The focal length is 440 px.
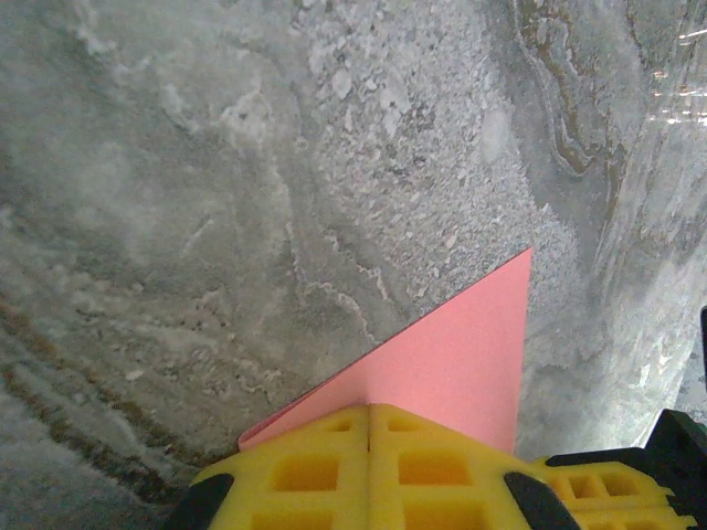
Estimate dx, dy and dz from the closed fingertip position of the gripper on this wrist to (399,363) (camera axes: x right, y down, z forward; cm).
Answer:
(0.8, -1.3, 0.5)

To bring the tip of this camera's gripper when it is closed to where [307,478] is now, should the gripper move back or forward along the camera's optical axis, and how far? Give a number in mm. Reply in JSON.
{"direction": "back", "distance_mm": 21}

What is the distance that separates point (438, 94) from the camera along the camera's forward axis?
0.274ft

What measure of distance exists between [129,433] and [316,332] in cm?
3.2

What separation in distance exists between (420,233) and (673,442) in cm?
15.6

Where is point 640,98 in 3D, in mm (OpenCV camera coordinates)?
(106, -63, 162)

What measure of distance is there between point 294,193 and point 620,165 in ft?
0.495

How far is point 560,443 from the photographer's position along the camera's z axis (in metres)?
0.210

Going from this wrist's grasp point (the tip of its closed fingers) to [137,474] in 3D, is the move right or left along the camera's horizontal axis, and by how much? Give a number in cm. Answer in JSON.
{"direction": "left", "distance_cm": 3.3}

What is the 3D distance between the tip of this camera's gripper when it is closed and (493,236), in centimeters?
5.7

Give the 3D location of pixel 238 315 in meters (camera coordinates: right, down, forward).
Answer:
(-0.018, 0.007, 0.065)

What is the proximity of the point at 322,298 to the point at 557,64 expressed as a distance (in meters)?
0.090

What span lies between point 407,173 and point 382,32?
25 mm

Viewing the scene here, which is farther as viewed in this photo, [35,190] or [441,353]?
[441,353]

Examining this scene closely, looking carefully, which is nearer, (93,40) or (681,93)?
(93,40)

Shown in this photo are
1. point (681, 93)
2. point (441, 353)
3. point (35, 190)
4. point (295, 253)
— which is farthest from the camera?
point (681, 93)

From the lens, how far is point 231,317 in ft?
0.212

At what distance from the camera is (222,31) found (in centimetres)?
5.3

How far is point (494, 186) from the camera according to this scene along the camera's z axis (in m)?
0.106

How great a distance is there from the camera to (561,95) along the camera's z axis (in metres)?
0.118

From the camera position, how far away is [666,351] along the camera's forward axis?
367mm

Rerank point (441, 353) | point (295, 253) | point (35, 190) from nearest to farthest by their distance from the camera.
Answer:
point (35, 190) → point (295, 253) → point (441, 353)

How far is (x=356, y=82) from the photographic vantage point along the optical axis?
6.9 cm

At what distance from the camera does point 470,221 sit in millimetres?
103

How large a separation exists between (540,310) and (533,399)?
4.1cm

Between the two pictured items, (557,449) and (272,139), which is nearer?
(272,139)

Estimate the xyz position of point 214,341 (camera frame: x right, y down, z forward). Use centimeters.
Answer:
(-2.1, 1.1, 6.4)
